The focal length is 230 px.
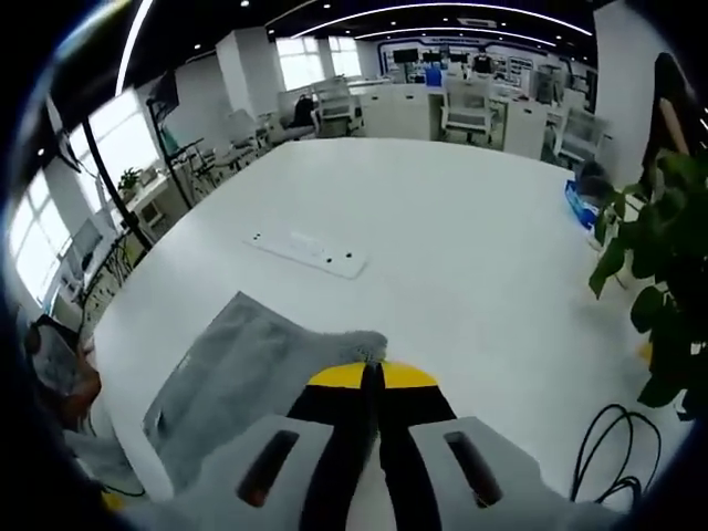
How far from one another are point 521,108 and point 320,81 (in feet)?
7.22

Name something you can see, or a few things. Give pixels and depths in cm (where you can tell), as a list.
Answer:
- green plant [653, 299]
- towel [238, 382]: 24.9 cm
- table [443, 254]: 35.8 cm
- white flat strip [313, 253]: 40.3 cm

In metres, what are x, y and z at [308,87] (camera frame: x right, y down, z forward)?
(-0.694, -2.027, 2.180)

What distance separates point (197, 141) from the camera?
132.4 centimetres

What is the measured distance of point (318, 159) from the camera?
0.73m

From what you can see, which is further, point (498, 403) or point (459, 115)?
point (459, 115)

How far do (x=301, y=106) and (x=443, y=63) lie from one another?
3.93 meters

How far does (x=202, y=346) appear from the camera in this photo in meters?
0.29

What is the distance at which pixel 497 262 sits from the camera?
0.33 m

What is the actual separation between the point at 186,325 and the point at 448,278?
0.46 m

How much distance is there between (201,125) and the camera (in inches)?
121.92

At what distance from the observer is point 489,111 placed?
167.5 cm

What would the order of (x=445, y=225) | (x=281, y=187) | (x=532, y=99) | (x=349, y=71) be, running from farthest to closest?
(x=349, y=71), (x=532, y=99), (x=281, y=187), (x=445, y=225)

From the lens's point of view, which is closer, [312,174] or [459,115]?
[312,174]

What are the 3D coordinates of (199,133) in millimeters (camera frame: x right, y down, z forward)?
(-3172, -2383, 3130)

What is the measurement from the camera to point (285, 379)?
0.25m

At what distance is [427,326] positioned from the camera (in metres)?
0.28

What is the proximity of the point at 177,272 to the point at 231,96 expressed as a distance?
4356 mm
